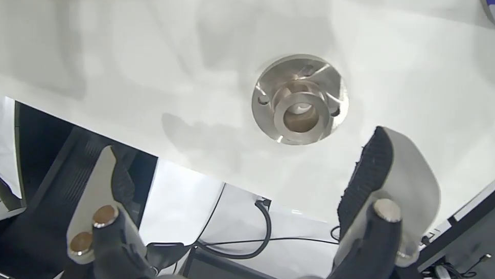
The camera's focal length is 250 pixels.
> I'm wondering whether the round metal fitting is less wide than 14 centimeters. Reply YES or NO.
YES.
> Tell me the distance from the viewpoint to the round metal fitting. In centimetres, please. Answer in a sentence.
It's 12.8 centimeters away.
